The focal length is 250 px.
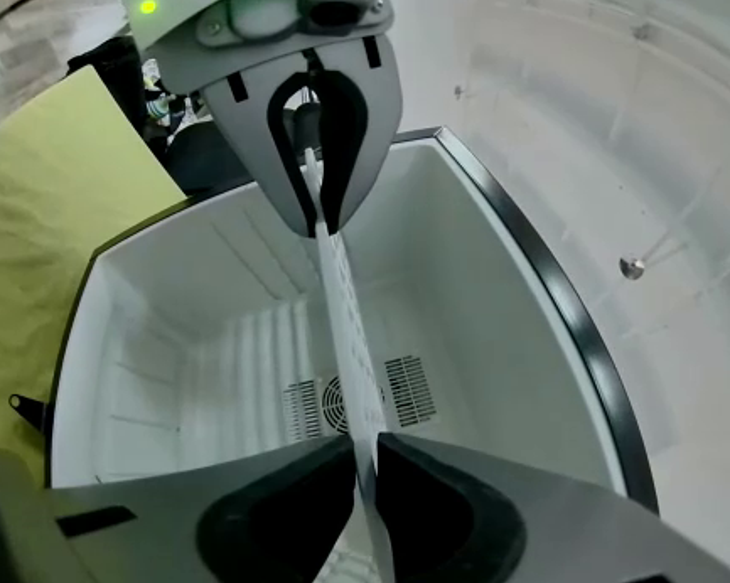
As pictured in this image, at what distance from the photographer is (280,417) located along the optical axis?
30.9 centimetres

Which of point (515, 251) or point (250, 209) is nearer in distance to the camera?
point (515, 251)

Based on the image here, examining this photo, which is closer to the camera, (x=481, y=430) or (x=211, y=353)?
(x=481, y=430)

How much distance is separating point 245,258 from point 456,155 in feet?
0.84

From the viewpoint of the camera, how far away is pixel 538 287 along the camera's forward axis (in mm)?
136

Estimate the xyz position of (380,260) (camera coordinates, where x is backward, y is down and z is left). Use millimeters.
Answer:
(-358, -44, -21)

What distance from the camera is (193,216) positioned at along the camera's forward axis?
0.767ft

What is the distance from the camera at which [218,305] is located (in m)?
0.35

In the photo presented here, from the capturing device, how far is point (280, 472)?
0.06m

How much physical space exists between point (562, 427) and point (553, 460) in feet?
0.14

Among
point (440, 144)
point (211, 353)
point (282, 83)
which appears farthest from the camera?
point (211, 353)

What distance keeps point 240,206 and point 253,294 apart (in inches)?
5.91

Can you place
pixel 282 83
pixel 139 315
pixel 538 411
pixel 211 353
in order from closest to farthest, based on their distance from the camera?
pixel 282 83, pixel 538 411, pixel 139 315, pixel 211 353

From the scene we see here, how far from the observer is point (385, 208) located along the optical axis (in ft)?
0.93

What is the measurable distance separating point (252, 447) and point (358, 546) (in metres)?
0.18

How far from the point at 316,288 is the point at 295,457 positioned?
31.9cm

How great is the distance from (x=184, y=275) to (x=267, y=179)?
0.794ft

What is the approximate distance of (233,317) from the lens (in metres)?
0.38

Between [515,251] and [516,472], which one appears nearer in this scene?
[516,472]

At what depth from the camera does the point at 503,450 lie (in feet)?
0.68

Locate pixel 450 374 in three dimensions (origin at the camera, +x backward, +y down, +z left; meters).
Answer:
(-0.306, 0.107, -0.111)

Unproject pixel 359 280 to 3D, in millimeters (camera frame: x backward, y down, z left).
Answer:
(-386, -17, 8)

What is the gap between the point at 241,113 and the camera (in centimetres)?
9.8
